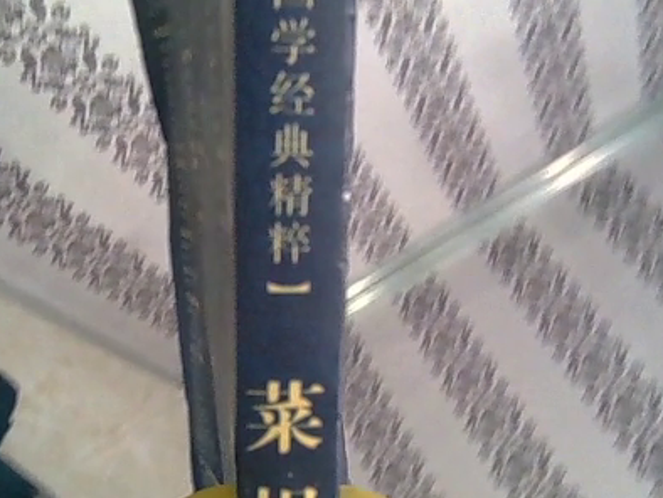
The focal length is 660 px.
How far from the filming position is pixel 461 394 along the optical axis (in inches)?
32.43

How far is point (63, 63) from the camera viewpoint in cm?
53.4

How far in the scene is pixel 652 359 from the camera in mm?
759

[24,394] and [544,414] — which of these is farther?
[544,414]

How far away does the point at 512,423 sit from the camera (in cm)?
78.5

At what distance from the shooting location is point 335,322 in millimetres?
52

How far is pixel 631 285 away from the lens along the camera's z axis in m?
0.807

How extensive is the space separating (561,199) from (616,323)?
0.607ft

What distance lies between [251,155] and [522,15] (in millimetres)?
719

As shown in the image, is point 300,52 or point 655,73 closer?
point 300,52

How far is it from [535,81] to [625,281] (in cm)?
25.9

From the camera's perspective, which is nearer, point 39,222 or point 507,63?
point 39,222

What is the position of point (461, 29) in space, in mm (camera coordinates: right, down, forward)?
(128, -218, 679)

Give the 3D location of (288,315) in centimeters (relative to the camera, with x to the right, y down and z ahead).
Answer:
(-0.3, 0.5, 5.1)

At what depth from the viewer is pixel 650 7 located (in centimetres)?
76.8

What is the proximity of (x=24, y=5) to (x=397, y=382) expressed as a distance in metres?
0.608

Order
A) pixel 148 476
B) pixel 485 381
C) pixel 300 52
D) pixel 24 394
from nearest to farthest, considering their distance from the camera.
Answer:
pixel 300 52
pixel 24 394
pixel 148 476
pixel 485 381

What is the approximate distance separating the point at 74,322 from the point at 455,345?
1.541 feet

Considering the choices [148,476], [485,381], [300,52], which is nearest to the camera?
[300,52]

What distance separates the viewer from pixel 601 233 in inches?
33.51

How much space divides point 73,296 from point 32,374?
5.55 inches

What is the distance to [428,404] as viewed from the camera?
2.738 ft

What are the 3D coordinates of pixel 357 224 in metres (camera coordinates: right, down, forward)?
(0.031, -0.030, 0.837)
